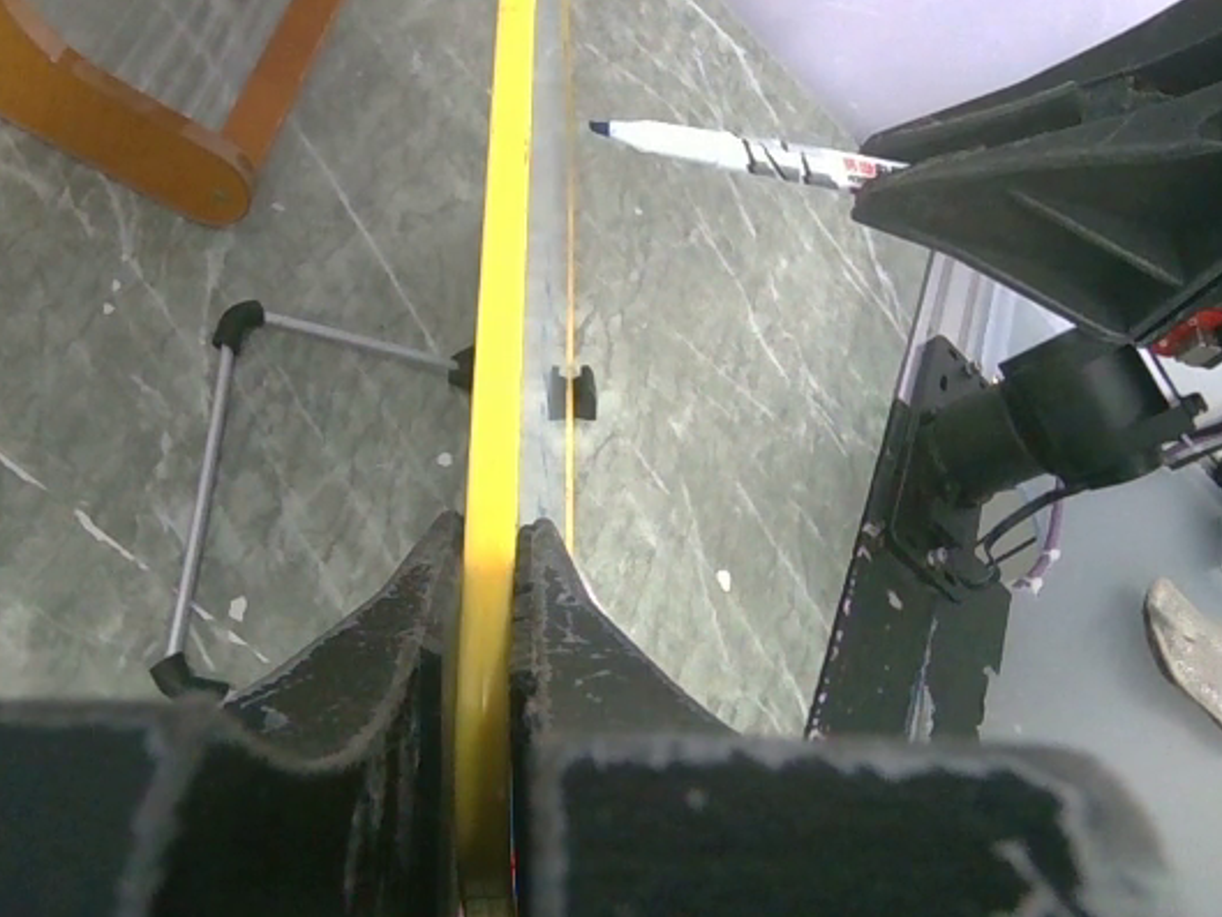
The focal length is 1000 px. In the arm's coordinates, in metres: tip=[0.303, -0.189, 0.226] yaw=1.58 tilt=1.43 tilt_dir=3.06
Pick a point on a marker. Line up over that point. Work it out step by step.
Marker: at (825, 169)
Spot straight below the gripper: (139, 763)
Error right in the image ≈ 0.095 m
Error up in the image ≈ 0.126 m
Image right, in the arm's axes = (cos(yaw), sin(yaw)) = (cos(1.58), sin(1.58)) = (-0.009, 1.000)
Image up, in the arm's axes = (-sin(yaw), cos(yaw)) = (-1.000, -0.009)
Move = error right * image right + error up * image up = 0.095 * (-0.009, 1.000) + 0.126 * (-1.000, -0.009) = (-0.127, 0.094) m
Goal = tip + move = (0.303, -0.189) + (-0.127, 0.094) = (0.176, -0.095) m
Distance to move = sqrt((-0.127)^2 + 0.094^2) = 0.158 m
Already lined up (within 0.02 m)? 0.158 >= 0.02, so no
